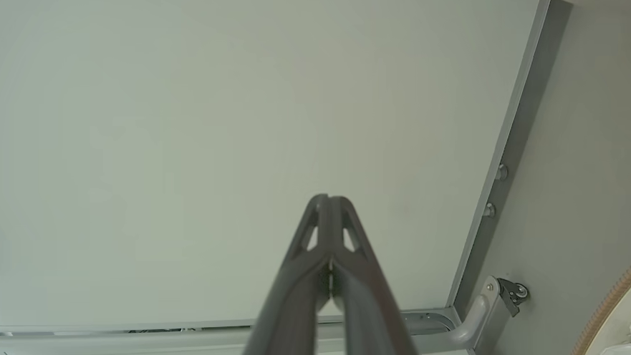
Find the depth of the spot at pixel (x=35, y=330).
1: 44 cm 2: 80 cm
2
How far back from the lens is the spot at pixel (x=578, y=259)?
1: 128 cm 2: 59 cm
2
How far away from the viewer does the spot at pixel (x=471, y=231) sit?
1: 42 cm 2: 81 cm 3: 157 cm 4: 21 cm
2
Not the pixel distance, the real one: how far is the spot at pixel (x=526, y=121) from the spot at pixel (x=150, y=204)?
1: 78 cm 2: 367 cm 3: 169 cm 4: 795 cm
1
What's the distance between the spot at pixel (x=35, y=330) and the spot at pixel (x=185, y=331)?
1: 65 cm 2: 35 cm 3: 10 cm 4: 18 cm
2
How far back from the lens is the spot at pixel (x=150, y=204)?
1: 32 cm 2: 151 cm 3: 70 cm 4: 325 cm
3
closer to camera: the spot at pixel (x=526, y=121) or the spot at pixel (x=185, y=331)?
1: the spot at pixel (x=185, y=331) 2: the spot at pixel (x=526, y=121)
2
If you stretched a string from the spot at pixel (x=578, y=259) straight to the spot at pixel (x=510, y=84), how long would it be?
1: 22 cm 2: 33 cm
2
